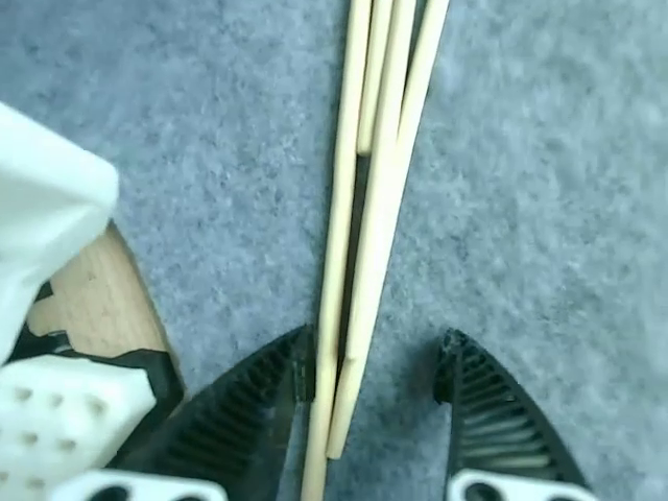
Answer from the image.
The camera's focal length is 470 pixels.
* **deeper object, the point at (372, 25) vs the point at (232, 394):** the point at (372, 25)
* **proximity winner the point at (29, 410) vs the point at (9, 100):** the point at (29, 410)
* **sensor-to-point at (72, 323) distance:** 129 millimeters
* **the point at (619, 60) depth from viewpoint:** 124 millimeters
